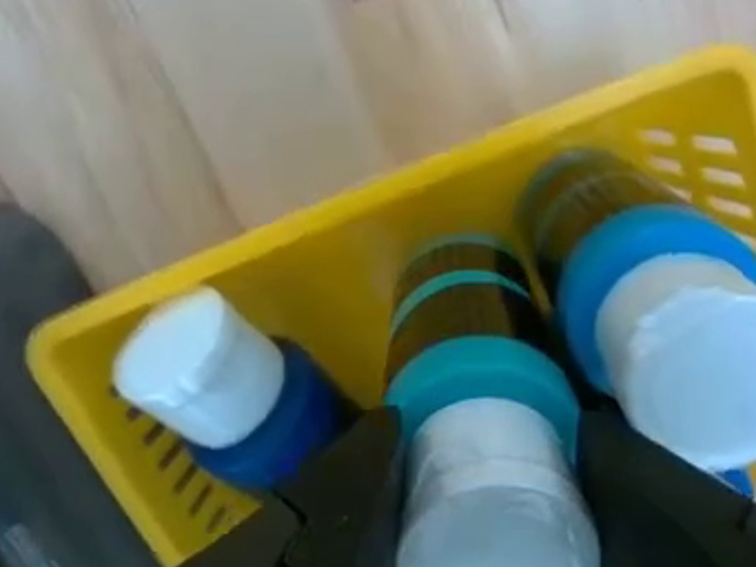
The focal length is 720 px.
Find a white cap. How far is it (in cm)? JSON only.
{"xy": [198, 366], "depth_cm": 13.6}
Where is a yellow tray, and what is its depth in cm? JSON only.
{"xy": [327, 313], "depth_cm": 20.2}
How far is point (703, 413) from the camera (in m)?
0.100
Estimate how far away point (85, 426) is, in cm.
15.3
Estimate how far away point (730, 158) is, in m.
0.144
